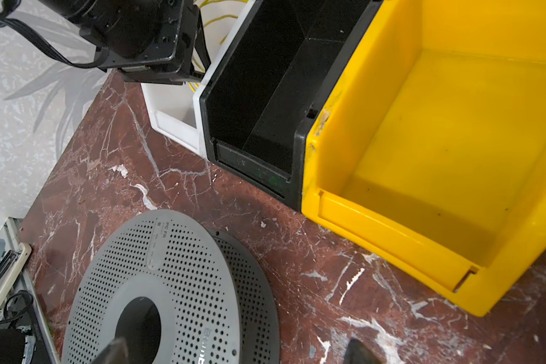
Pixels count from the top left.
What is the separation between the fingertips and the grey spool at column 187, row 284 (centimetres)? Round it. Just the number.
13
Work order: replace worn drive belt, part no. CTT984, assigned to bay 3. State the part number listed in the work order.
CTT984
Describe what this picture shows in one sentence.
A grey perforated spool lies on a reddish-brown marbled surface near white, black and yellow open bins, with part of a black mechanical device at the top.
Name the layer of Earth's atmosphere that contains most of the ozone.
The stratosphere
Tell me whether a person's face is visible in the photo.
No, none is visible.
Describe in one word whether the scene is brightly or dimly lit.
Bright
